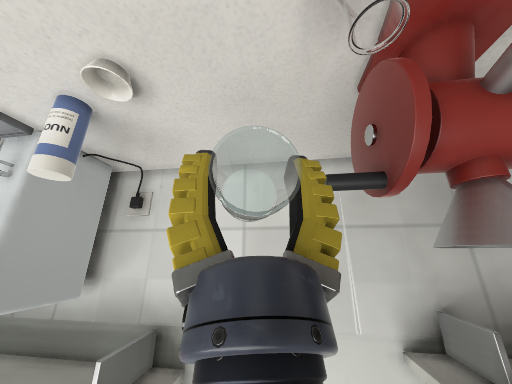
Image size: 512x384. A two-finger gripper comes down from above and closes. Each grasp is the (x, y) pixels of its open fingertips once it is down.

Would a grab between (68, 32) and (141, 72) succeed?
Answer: No

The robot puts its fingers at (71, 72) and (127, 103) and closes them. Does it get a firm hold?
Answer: No

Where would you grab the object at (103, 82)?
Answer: [[77, 55], [140, 88]]

